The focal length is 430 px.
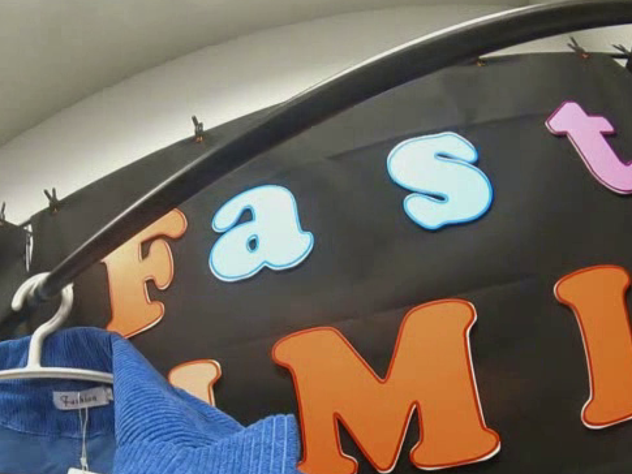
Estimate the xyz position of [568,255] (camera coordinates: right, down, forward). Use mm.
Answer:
(479, 6, 687)

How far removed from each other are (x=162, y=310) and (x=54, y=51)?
194.0 cm

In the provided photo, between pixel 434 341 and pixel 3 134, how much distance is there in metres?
2.781

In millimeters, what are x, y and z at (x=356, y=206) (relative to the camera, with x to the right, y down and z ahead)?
(86, -75, 874)

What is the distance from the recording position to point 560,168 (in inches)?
30.67

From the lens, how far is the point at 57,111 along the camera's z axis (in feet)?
6.961

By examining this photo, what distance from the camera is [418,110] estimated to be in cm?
96.2

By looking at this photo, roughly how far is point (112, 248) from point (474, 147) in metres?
0.810

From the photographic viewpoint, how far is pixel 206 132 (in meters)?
1.162

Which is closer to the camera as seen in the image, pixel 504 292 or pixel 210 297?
pixel 504 292

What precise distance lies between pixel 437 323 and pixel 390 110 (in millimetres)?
599

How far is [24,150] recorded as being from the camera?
2080 mm

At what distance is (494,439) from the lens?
55.9 centimetres

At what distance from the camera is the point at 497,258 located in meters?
0.726

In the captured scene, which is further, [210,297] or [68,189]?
[68,189]

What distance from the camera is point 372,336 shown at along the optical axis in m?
0.719

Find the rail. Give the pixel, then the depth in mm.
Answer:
(306,106), 194 mm

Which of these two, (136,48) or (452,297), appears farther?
(136,48)
